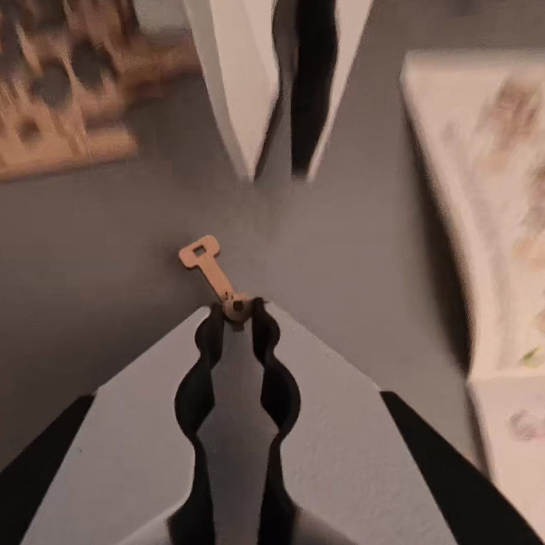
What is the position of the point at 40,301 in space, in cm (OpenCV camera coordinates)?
(-8.7, 1.3, 16.2)

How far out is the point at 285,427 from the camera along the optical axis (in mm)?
85

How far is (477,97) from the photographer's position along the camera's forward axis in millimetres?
223

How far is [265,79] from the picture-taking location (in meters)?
0.13

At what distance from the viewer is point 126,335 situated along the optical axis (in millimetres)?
161

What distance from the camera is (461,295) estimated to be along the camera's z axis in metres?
0.18

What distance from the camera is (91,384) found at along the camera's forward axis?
0.15 m

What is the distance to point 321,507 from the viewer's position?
0.07 m

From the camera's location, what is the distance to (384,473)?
0.07 meters

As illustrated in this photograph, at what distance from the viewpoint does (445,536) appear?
0.205 ft

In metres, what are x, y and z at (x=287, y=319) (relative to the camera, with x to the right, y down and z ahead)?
(0.004, 0.015, 0.121)

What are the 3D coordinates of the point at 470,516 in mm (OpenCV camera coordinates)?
(31, 39, 66)
